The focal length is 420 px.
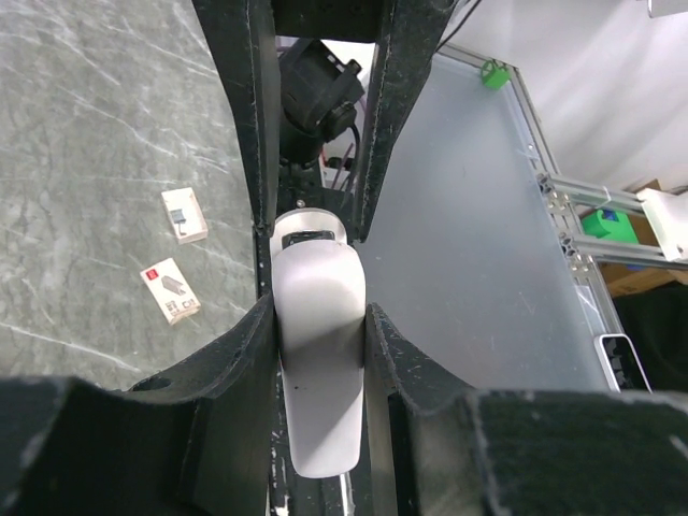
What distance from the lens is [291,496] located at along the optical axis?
0.358 m

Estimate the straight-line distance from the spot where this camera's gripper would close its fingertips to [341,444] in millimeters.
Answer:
53

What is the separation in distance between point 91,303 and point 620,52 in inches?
44.62

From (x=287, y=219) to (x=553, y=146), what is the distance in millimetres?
1235

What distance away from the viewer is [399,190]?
57.0 centimetres

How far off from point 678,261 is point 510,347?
19.04 inches

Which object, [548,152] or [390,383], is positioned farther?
[548,152]

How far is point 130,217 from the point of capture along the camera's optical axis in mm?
399

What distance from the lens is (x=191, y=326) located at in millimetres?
383

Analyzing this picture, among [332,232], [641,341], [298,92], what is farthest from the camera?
[641,341]

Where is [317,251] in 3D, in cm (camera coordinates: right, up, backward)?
(-0.7, 0.3, -12.6)

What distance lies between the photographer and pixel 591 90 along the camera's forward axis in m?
1.023

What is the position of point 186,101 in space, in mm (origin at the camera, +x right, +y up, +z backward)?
(-181, 184, -484)

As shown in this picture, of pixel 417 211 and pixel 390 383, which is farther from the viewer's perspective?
pixel 417 211

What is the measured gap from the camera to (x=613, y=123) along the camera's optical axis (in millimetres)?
1135

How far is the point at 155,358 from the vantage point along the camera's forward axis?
35.8 centimetres

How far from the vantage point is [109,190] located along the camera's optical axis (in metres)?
0.401

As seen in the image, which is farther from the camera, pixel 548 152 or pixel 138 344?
pixel 548 152

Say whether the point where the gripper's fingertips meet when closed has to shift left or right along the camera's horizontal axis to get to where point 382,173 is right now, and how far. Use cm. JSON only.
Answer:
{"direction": "right", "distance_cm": 1.8}

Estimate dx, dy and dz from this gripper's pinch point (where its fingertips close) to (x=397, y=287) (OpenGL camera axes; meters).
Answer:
(0.070, -0.014, -0.350)

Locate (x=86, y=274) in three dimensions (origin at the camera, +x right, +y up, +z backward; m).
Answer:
(-0.222, -0.012, -0.362)

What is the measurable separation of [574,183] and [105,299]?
0.749 meters

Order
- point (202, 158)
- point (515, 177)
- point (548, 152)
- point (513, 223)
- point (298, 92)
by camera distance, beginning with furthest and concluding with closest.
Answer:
point (548, 152) > point (515, 177) > point (513, 223) > point (202, 158) > point (298, 92)

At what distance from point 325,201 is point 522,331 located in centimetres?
31.6

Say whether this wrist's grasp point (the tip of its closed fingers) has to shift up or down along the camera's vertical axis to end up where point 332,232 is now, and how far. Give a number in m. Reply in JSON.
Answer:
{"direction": "up", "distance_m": 0.028}

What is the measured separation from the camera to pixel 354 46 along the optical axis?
387 millimetres

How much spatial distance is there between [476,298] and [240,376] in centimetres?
50.8
